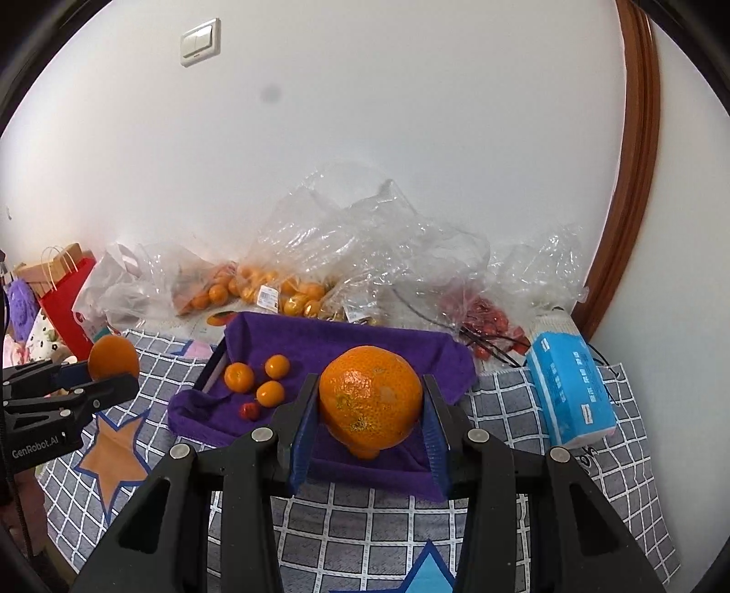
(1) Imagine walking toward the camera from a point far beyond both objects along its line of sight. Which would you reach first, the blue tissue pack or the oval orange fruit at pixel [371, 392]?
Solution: The blue tissue pack
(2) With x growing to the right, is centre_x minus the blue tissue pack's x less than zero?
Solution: Yes
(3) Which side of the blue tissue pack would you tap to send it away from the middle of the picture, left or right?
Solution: Left
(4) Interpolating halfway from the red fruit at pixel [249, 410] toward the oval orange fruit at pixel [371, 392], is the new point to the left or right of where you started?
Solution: Right
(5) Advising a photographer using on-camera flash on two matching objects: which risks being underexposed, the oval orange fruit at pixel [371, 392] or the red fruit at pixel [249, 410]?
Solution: The red fruit
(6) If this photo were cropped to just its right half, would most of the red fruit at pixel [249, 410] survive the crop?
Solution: No
